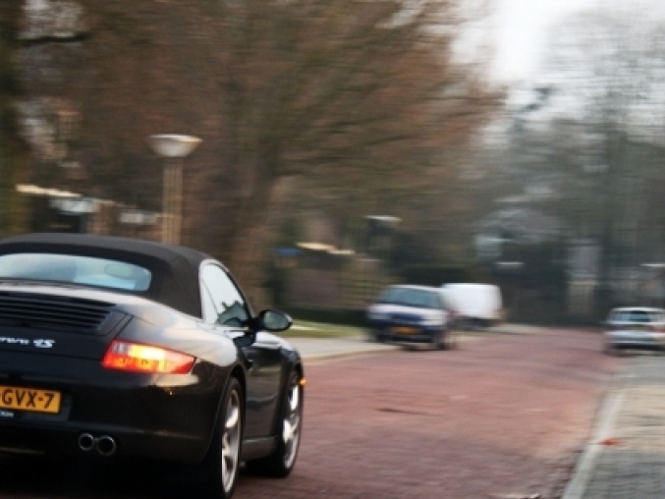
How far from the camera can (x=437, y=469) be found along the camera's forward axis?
12596mm

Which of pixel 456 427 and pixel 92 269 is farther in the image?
pixel 456 427

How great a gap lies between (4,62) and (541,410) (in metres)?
8.59

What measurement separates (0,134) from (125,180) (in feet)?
68.9

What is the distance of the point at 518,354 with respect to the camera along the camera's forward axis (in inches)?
1841

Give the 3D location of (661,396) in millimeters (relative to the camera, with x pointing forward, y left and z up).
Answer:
(25886, -5351, -2388)

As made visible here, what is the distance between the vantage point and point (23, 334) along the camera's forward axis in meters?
8.36

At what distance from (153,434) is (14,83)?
10259mm

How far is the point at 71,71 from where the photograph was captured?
22.3 meters

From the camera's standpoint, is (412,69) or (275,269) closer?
(412,69)

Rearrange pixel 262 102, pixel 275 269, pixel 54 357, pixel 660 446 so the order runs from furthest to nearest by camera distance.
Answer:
pixel 275 269 → pixel 262 102 → pixel 660 446 → pixel 54 357

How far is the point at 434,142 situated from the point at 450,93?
47.1 inches

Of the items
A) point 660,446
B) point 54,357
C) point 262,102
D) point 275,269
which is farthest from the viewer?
point 275,269

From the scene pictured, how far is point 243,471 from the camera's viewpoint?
11.0 meters

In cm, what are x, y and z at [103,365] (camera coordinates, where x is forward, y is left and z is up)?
(829, 119, -60)

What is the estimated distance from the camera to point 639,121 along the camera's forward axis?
66.9 metres

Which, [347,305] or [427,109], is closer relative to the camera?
[427,109]

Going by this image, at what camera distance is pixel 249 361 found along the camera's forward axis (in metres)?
9.56

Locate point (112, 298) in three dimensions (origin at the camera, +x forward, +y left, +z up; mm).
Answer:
(8717, 1201, -265)

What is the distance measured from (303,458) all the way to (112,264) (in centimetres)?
375

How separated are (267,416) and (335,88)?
26.2 metres

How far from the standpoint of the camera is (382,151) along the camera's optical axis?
36729 mm

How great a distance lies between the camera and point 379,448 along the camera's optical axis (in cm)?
1405
